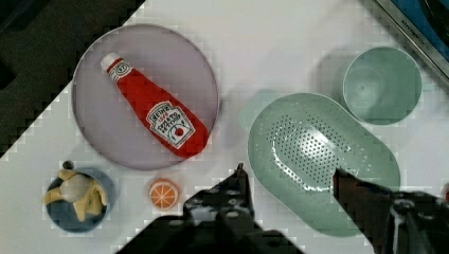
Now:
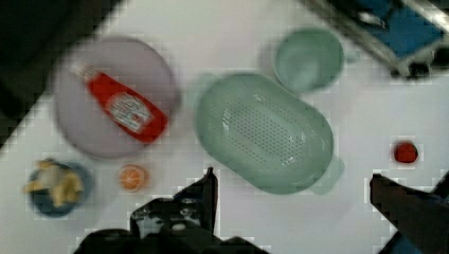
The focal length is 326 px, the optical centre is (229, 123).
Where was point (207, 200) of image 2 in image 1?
on the gripper
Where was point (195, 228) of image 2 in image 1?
on the gripper
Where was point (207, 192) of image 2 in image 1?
on the gripper
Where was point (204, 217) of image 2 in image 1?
on the gripper
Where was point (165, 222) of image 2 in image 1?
on the gripper
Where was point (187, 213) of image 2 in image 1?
on the gripper
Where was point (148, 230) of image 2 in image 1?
on the gripper
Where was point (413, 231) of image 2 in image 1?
on the gripper
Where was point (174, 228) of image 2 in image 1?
on the gripper
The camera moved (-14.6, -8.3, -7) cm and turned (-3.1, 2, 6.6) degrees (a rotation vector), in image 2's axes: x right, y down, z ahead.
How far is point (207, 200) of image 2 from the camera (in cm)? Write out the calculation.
Same point in image 1: it moves with the camera, so can't triangulate
Estimated depth ~ 12.4 cm
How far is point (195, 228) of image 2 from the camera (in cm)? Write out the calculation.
Same point in image 1: it moves with the camera, so can't triangulate
Estimated depth ~ 10.2 cm
